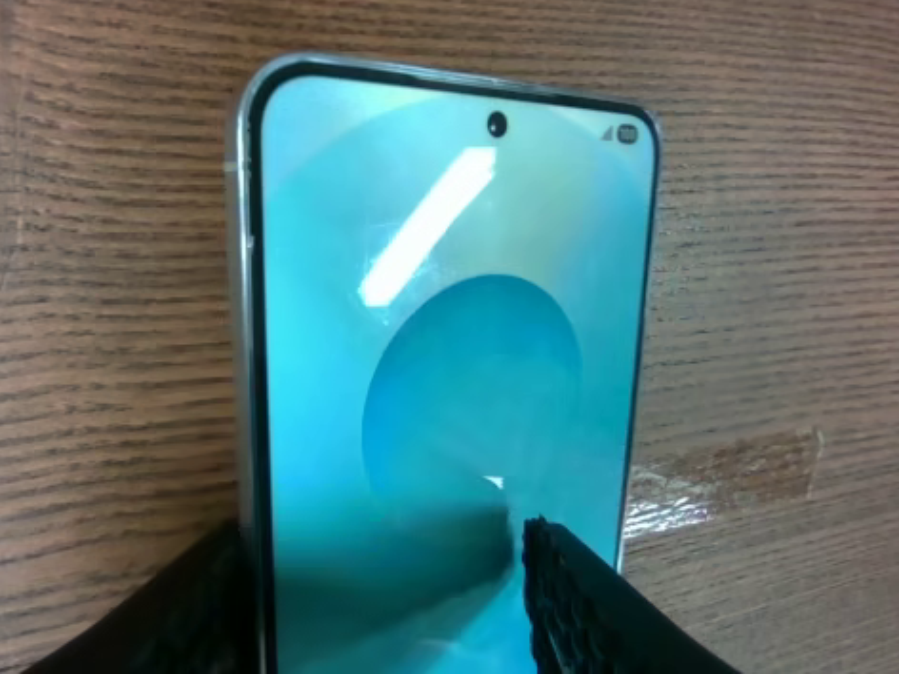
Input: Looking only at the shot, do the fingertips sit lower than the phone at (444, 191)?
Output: Yes.
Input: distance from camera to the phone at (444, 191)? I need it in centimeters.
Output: 8.4 cm.
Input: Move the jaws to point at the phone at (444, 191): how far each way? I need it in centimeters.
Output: 0.7 cm to the right, then 5.2 cm up.
